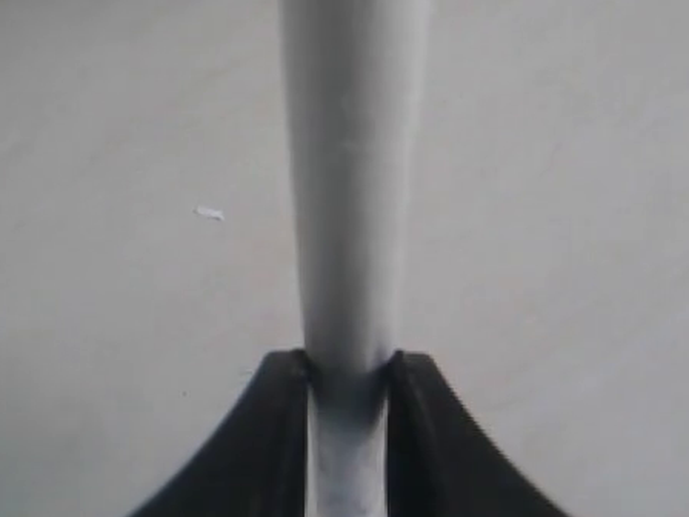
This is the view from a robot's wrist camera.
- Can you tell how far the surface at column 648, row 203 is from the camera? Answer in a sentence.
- In this image, the depth of the surface at column 648, row 203 is roughly 8.0 inches.
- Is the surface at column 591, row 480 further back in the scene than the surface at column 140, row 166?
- yes
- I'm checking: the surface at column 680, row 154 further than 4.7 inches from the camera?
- yes
